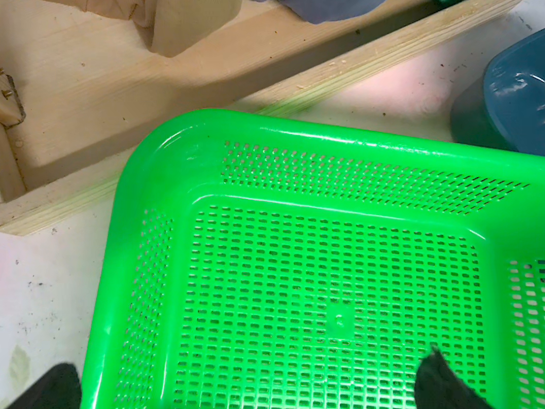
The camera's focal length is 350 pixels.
side offset the green basket seen at (309,251)	right by 2.3 in
axial distance tip to the green basket seen at (309,251)	7.4 in
